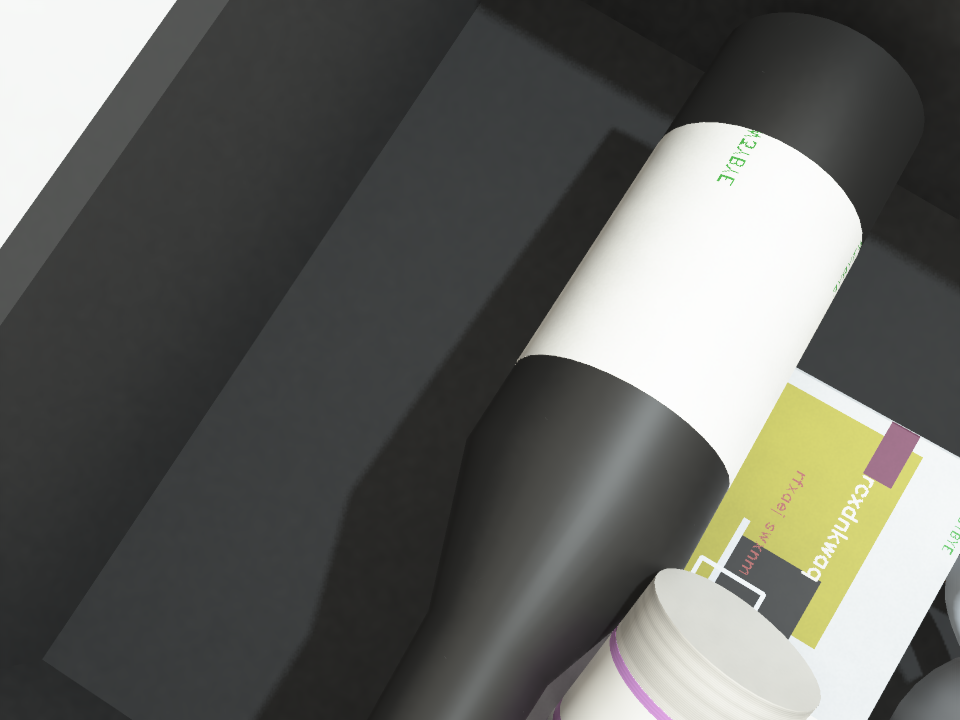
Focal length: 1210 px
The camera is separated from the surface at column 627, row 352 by 27.4 centimeters.
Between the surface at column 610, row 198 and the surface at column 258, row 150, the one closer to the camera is the surface at column 258, row 150.
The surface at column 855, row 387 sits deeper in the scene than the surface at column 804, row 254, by 10.9 centimeters.
